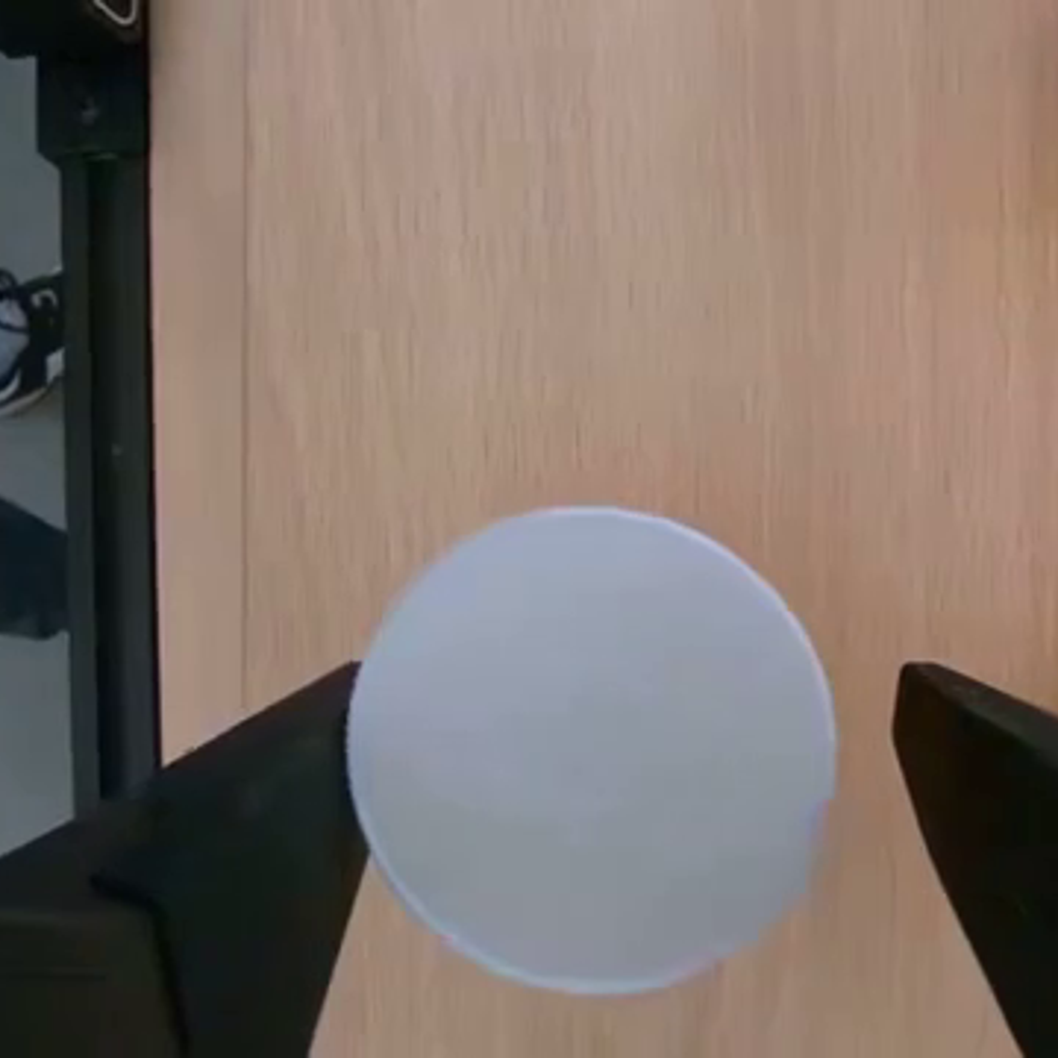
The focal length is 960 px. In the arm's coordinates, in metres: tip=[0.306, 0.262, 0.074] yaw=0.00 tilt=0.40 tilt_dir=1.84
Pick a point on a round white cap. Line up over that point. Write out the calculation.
Round white cap: pixel (592, 745)
Spot straight below the gripper: (654, 698)
Gap right in the picture ≈ -0.005 m
Gap up in the picture ≈ -0.001 m
Picture right, in the arm's axes = (cos(yaw), sin(yaw)) = (cos(0.00), sin(0.00)) = (1.000, 0.000)
Picture up, in the arm's axes = (-sin(yaw), cos(yaw)) = (0.000, 1.000)
Move = gap right × picture right + gap up × picture up = -0.005 × (1.000, 0.000) + (-0.001) × (0.000, 1.000) = (-0.005, -0.001) m
Goal = tip + move = (0.306, 0.262) + (-0.005, -0.001) = (0.301, 0.261) m
Distance to move = √((-0.005)² + (-0.001)²) = 0.005 m
Lined up already (within 0.02 m)? 0.005 < 0.02, so yes
